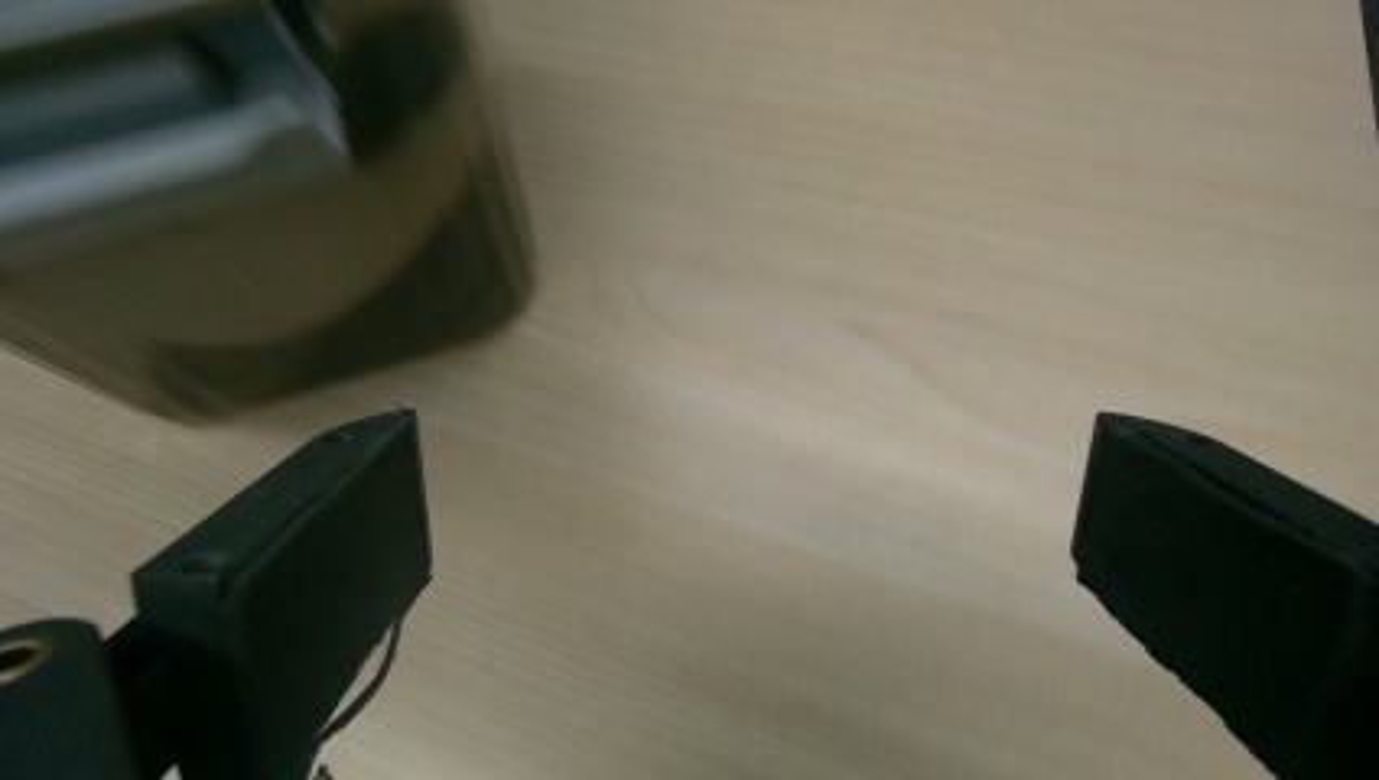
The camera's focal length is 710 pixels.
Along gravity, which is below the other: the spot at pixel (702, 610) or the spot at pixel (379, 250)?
The spot at pixel (702, 610) is lower.

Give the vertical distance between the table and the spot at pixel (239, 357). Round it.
Its height is 1 inch.

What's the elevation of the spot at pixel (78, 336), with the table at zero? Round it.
Its height is 2 inches.

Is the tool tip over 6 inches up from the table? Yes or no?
No.

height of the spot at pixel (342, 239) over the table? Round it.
Its height is 2 inches.

